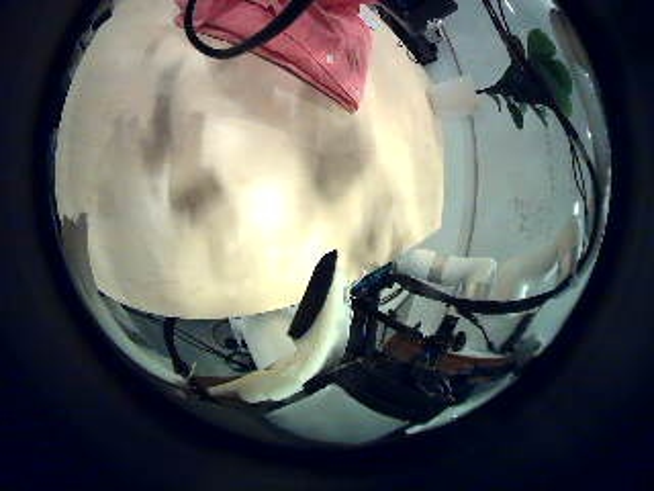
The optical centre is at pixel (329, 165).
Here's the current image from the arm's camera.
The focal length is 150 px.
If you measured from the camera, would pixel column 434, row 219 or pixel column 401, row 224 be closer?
pixel column 401, row 224

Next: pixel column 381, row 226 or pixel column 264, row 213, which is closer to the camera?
pixel column 264, row 213

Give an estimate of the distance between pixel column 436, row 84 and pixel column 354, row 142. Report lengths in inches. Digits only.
24.8

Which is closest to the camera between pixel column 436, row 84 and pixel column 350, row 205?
pixel column 350, row 205

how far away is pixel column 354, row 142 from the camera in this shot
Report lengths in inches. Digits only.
10.8

